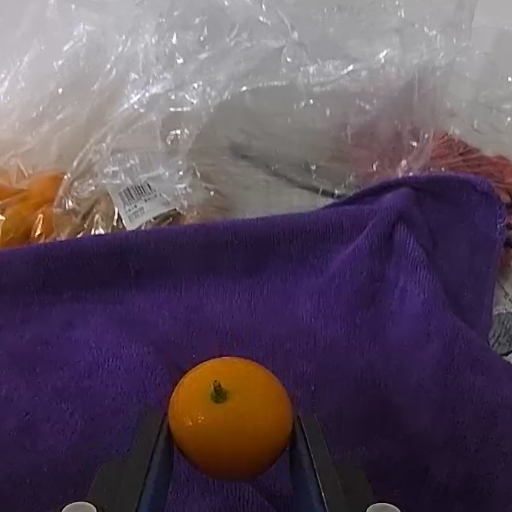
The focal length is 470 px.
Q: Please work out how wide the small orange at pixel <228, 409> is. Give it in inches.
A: 1.2 in
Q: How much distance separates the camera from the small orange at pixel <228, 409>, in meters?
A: Estimated at 0.104 m.
